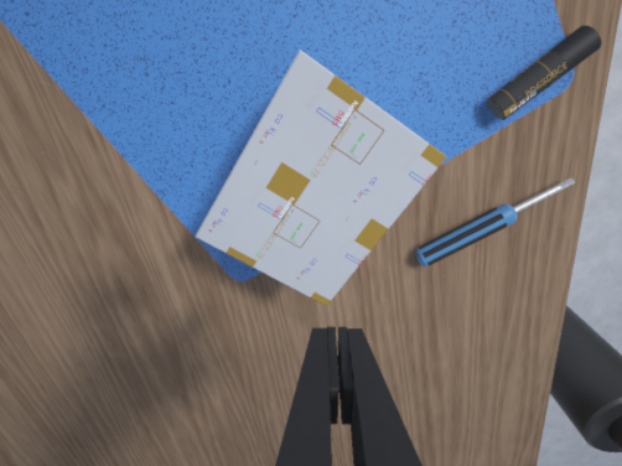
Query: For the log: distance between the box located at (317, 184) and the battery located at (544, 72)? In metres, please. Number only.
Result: 0.166
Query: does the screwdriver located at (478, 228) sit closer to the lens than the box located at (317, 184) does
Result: No.
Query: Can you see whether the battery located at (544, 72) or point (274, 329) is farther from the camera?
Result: point (274, 329)
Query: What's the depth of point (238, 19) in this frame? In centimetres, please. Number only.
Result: 21.8
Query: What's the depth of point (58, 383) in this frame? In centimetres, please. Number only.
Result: 34.9
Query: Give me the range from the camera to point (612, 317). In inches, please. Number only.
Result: 53.4
